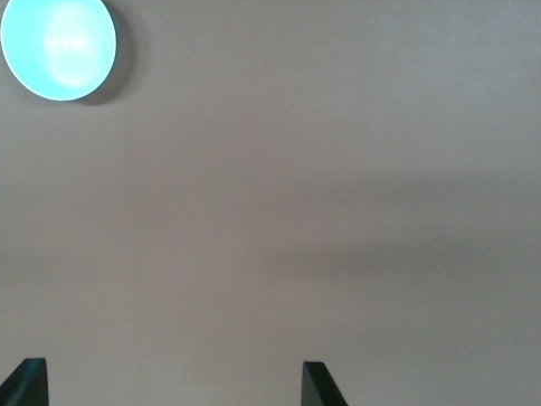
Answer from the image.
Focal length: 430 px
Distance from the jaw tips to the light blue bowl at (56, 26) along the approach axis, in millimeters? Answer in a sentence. The remaining forward travel before the fingers are even with the light blue bowl at (56, 26) is 340 millimeters.
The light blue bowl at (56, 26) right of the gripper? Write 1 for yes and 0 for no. 0
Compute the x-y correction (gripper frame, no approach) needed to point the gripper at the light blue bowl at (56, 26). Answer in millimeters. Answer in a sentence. To line the gripper up with the light blue bowl at (56, 26) in its own frame, it should move 152 millimeters to the left and 228 millimeters up.
